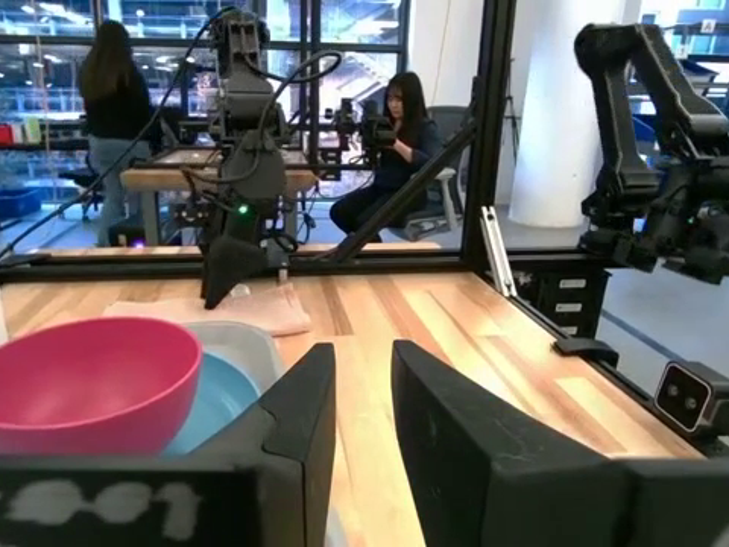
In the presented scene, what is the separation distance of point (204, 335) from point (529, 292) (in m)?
0.581

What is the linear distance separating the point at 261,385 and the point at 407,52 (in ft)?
12.989

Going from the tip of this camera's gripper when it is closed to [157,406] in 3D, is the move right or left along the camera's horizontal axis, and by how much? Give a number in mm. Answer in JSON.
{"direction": "left", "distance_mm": 124}

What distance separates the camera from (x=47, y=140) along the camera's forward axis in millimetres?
3588

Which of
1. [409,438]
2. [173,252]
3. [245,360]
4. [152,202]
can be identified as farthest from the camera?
[152,202]

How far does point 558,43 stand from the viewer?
11.318 feet

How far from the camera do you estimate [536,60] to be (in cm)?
356.9

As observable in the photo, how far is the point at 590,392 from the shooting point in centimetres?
48.6

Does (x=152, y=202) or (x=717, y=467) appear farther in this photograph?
(x=152, y=202)

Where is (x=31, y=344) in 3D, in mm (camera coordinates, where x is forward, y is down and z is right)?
(337, 52, -243)

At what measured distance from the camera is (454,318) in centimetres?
64.5

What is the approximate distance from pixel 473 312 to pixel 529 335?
8.3 cm

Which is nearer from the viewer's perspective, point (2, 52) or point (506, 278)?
point (506, 278)

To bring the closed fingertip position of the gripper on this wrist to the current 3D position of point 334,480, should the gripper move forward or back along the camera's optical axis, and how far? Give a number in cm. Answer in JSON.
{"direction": "forward", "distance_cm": 24.3}

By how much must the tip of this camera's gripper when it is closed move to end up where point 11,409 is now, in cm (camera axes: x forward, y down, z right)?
(20.3, 7.3, -24.1)

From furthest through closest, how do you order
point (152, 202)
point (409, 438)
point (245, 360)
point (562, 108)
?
point (562, 108) > point (152, 202) > point (245, 360) > point (409, 438)

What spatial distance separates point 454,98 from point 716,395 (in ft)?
12.294

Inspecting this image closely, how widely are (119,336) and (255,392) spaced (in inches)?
4.72

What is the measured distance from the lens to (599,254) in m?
0.876

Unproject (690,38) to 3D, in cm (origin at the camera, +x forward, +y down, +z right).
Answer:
(419.3, -189.6, 261.9)

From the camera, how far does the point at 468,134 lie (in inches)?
29.40

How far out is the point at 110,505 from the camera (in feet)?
0.110

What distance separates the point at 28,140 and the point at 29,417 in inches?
164.71

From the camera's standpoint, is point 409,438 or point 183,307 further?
point 183,307

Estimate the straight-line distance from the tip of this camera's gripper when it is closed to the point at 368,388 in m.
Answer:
0.373

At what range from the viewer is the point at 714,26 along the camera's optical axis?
164.56 inches

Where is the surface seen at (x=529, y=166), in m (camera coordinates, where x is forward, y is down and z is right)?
(3.705, -0.781, 1.193)
